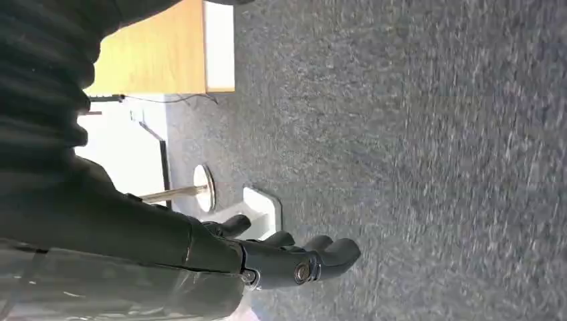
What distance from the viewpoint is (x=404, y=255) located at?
23.07 inches

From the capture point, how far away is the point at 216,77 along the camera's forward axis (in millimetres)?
1105

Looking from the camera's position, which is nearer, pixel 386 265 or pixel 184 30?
pixel 386 265

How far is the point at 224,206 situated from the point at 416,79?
3.488ft

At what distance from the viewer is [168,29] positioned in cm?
100.3

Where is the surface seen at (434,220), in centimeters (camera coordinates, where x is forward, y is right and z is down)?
(52.5, 27.4, 10.5)

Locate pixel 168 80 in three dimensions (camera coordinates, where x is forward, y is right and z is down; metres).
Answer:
(1.040, -0.415, -0.297)

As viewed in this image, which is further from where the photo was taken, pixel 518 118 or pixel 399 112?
pixel 399 112

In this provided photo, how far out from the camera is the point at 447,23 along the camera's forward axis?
0.459 meters

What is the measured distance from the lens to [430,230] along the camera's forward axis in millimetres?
532

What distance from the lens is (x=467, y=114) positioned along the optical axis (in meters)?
0.454

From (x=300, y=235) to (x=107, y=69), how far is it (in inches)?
32.26

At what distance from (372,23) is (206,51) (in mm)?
715

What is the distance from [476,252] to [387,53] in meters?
0.386

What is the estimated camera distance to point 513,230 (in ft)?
1.393

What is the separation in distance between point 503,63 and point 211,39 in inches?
37.00

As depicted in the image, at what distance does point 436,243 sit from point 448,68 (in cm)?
30.7

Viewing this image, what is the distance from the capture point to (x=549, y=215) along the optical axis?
1.276 feet

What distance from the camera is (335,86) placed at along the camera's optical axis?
679mm

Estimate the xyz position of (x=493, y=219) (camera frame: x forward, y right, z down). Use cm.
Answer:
(44.5, 32.5, 8.7)

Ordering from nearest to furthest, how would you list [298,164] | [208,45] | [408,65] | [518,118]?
1. [518,118]
2. [408,65]
3. [298,164]
4. [208,45]

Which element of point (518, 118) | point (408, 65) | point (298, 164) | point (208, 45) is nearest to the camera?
point (518, 118)

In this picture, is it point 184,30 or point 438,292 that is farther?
point 184,30
